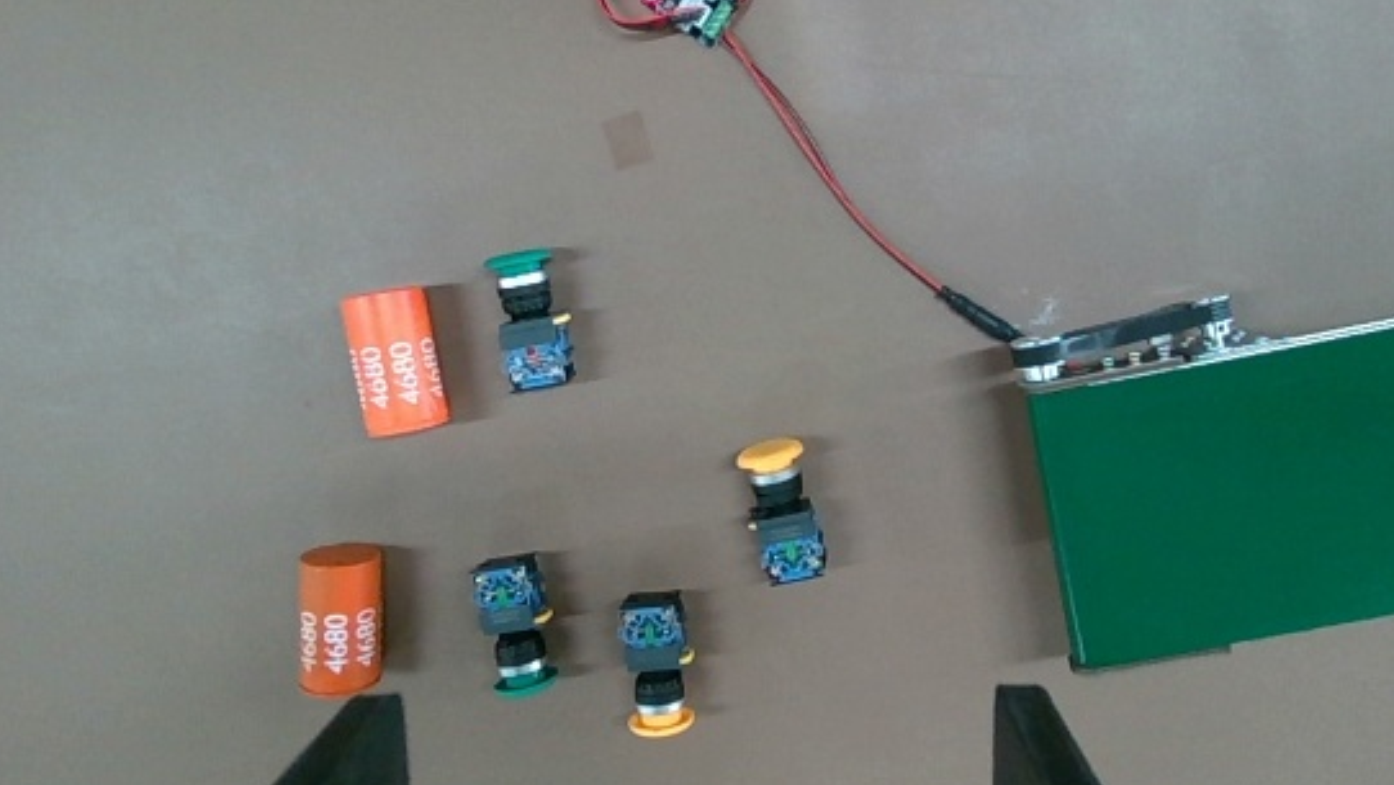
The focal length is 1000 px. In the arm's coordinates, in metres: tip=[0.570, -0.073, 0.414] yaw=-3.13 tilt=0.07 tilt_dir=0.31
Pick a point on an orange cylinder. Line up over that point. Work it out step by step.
Orange cylinder: pixel (387, 323)
Spot straight below the gripper: (799, 363)
Error right in the picture ≈ -0.229 m
Error up in the picture ≈ 0.030 m
Picture right, in the arm's axes = (cos(yaw), sin(yaw)) = (cos(-3.13), sin(-3.13)) = (-1.000, -0.012)
Picture up, in the arm's axes = (-sin(yaw), cos(yaw)) = (0.012, -1.000)
Move = error right × picture right + error up × picture up = -0.229 × (-1.000, -0.012) + 0.030 × (0.012, -1.000) = (0.229, -0.027) m
New position = tip + move = (0.570, -0.073) + (0.229, -0.027) = (0.799, -0.100) m
Length of the move = √(0.229² + (-0.027)²) = 0.231 m
Lined up to begin with (within 0.02 m)? 0.231 ≥ 0.02, so no
